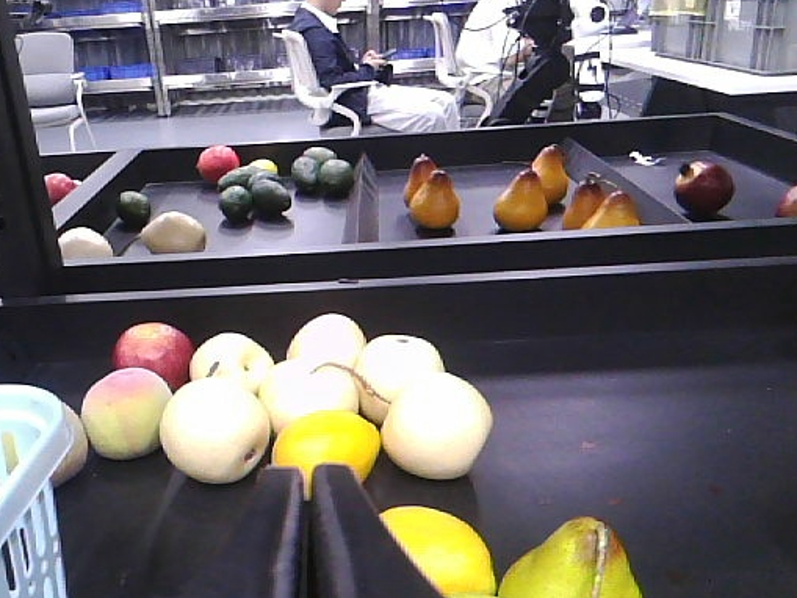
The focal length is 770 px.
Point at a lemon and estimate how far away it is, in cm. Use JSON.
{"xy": [315, 439], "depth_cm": 56.5}
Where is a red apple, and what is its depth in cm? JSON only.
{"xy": [155, 346], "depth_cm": 71.6}
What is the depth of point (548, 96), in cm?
238.5
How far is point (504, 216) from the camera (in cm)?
113.2
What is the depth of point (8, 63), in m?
0.797
